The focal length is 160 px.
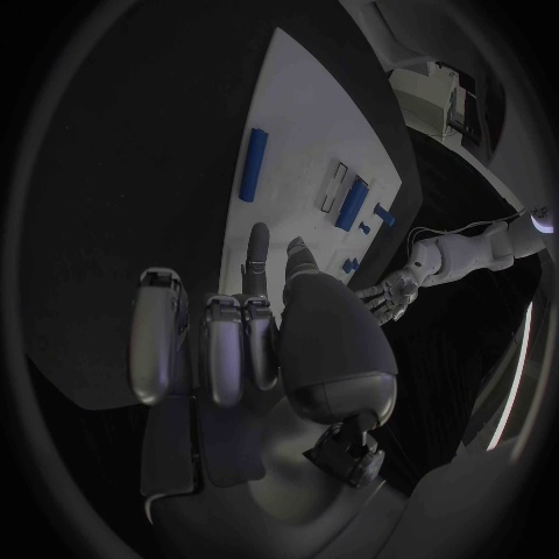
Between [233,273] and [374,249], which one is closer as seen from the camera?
[233,273]

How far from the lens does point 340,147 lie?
0.160 metres

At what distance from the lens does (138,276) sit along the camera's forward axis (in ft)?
0.415

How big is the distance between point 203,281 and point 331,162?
19.6 cm

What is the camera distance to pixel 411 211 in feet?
1.519

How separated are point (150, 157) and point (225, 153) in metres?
0.062

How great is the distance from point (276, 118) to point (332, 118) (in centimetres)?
7.1

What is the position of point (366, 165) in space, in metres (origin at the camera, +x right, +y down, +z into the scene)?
(0.143, -0.143, 0.199)

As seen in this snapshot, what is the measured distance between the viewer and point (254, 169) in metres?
0.116

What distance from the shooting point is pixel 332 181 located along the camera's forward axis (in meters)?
0.174

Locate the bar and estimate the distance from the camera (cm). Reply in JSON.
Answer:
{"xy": [254, 163], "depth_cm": 11.3}

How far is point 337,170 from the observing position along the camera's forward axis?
164 mm

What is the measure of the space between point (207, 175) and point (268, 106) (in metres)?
0.071

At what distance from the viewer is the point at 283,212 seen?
0.178 m

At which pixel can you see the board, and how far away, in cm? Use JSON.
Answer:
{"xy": [316, 129], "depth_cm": 13.4}

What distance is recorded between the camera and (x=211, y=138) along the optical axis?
0.101 metres

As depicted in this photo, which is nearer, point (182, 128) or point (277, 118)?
point (182, 128)

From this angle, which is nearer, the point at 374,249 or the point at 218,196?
the point at 218,196

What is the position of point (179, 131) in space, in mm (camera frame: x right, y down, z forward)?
(-73, -90, 85)
